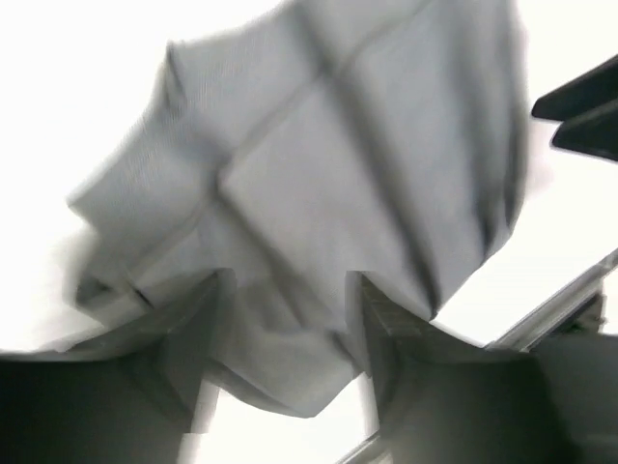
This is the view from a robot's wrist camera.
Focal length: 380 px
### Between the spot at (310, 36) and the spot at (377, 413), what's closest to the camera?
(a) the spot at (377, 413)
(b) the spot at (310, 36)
a

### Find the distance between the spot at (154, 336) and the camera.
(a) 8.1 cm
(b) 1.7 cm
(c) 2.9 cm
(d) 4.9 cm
a

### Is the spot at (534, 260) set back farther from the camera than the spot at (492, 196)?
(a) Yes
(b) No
a

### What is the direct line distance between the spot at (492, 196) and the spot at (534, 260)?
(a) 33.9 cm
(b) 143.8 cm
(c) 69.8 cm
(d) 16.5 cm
d

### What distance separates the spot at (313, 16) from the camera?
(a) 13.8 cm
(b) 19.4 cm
b

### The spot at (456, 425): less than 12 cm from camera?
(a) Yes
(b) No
a

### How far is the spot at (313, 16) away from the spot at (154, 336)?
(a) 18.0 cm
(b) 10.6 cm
a

